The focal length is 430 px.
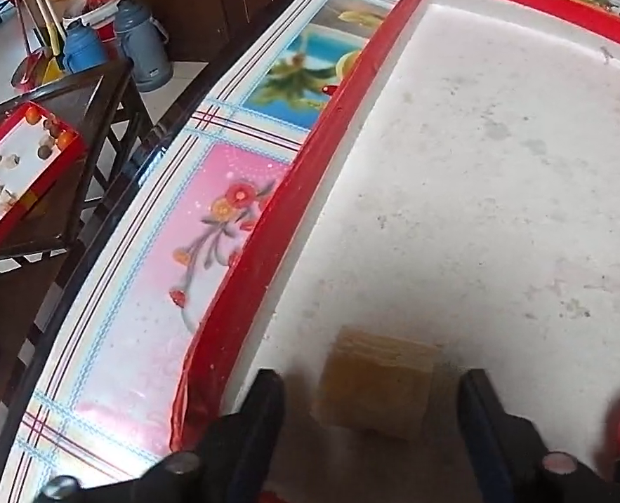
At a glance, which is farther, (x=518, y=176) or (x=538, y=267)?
(x=518, y=176)

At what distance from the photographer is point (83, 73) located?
721mm

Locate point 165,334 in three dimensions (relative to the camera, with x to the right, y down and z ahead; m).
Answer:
(-0.051, 0.028, 0.143)

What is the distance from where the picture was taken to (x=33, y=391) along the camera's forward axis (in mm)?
131

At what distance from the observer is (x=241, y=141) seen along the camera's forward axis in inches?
7.18

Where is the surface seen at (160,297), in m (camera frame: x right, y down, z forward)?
(-0.054, 0.016, 0.149)

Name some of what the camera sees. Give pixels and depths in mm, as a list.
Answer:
- yellowish ribbed block [375,391]: 103 mm

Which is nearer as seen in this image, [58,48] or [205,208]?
[205,208]

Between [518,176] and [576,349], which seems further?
[518,176]

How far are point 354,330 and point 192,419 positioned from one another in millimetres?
59

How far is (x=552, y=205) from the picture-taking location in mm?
156

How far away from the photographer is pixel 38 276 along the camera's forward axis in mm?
547

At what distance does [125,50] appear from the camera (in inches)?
50.47

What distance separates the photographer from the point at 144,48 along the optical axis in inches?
50.97

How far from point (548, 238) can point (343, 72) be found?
12.9 cm

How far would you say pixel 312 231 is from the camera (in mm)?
161
